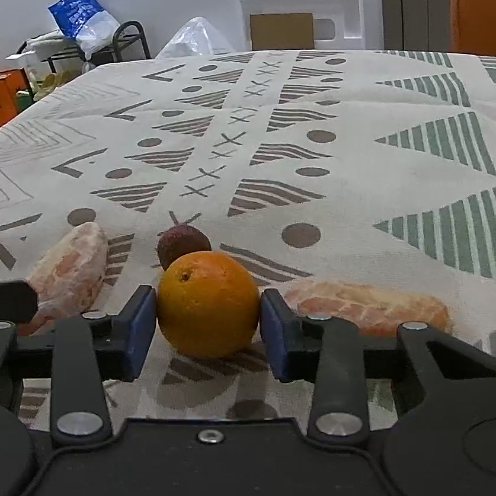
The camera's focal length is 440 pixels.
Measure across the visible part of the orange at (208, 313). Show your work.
Real size ≈ 3.5 cm
Edge pixels: (208, 251), (208, 357)
Size in the image = 357 - 251 = 106 px
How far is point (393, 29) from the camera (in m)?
1.432
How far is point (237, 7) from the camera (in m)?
1.622
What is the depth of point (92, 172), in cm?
30.3
